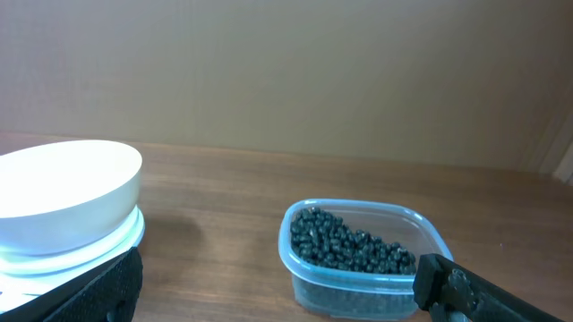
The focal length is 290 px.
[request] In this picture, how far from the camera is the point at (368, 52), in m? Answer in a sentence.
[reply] I'd say 0.543 meters.
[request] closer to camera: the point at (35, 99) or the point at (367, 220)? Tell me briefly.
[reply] Looks like the point at (367, 220).
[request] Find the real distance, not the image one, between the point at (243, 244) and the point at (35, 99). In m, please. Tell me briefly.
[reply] Approximately 0.598 meters.
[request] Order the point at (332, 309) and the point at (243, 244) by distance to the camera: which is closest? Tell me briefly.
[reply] the point at (332, 309)
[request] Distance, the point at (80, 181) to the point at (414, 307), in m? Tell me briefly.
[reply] Close to 0.417 meters.
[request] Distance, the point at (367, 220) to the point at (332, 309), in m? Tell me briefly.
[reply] Approximately 0.109 meters.
